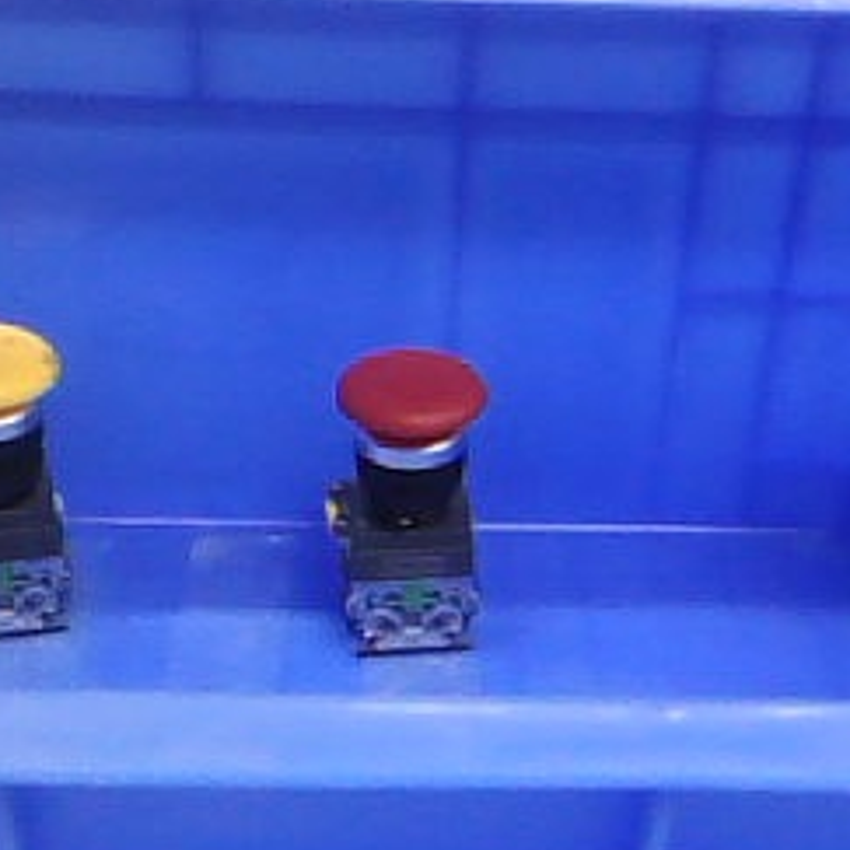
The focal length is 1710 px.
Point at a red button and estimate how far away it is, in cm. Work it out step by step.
Location: (411, 397)
Endpoints: (341, 398), (487, 398)
Span in the image = 487 - 341 = 146 px
Actual span: about 3.6 cm
Depth = focal length * actual span / span in the image = 1710 * 3.6 / 146 = 42.2 cm
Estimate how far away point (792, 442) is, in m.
0.488
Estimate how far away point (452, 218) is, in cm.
44.7
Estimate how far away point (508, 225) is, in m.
0.449
